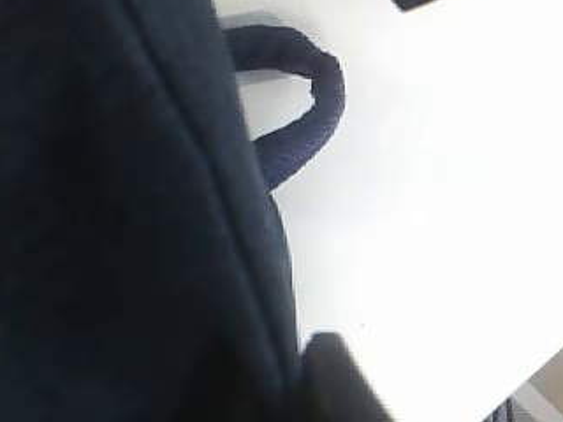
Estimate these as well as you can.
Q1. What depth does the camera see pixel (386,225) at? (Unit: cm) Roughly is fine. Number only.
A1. 33

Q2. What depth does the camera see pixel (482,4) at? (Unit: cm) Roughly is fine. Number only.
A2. 33

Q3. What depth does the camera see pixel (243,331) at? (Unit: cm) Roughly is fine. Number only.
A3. 11

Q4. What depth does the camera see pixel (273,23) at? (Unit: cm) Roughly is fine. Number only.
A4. 30

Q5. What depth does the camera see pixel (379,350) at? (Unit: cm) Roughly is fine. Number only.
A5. 34

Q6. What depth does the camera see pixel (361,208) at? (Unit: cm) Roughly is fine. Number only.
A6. 33

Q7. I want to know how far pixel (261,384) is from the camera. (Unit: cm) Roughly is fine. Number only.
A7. 10

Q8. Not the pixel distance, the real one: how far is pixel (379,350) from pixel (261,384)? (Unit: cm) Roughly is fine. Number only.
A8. 24

